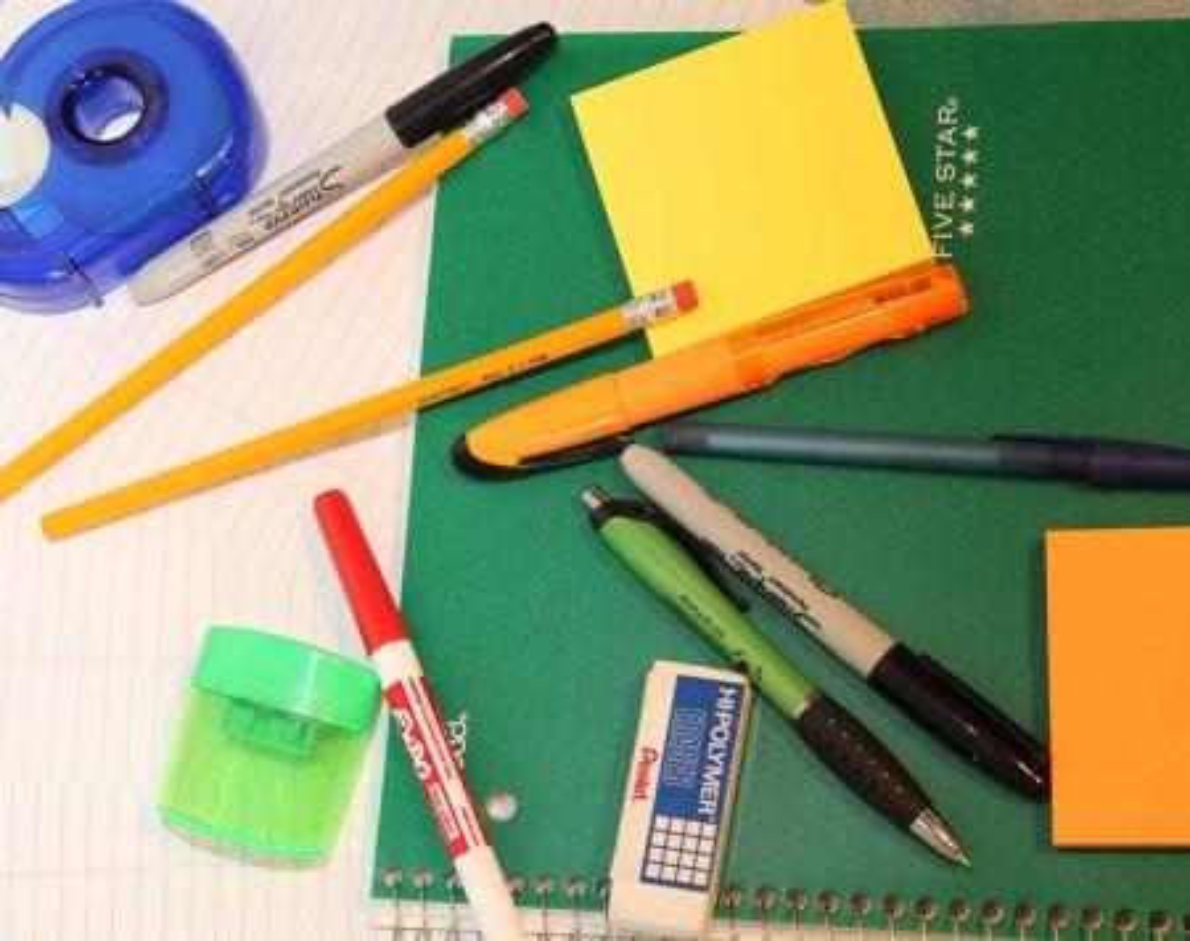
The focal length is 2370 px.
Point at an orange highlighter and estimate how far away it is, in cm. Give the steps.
Location: (710, 371)
Edge pixels: (456, 461), (958, 281)
Apparent size = √((958 − 456)² + (461 − 281)²) = 533 px
Real size ≈ 13.7 cm
Distance = focal length × real size ÷ apparent size = 2370 × 13.7 ÷ 533 = 60.9 cm
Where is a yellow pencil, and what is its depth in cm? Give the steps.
Location: (371, 413)
Edge pixels: (43, 529), (694, 292)
Apparent size = √((694 − 43)² + (529 − 292)²) = 693 px
Real size ≈ 18.1 cm
Distance = focal length × real size ÷ apparent size = 2370 × 18.1 ÷ 693 = 61.9 cm
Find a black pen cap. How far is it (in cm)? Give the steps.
Location: (469, 85)
Edge pixels: (392, 130), (556, 33)
Apparent size = √((556 − 392)² + (130 − 33)²) = 191 px
Real size ≈ 5.1 cm
Distance = focal length × real size ÷ apparent size = 2370 × 5.1 ÷ 191 = 63.3 cm
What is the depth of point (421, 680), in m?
0.598
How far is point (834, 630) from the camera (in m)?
0.586
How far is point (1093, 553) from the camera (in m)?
0.583
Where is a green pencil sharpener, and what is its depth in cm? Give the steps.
Location: (268, 744)
Edge pixels: (234, 841), (302, 643)
Apparent size = √((302 − 234)² + (841 − 643)²) = 209 px
Real size ≈ 5.3 cm
Distance = focal length × real size ÷ apparent size = 2370 × 5.3 ÷ 209 = 60.1 cm
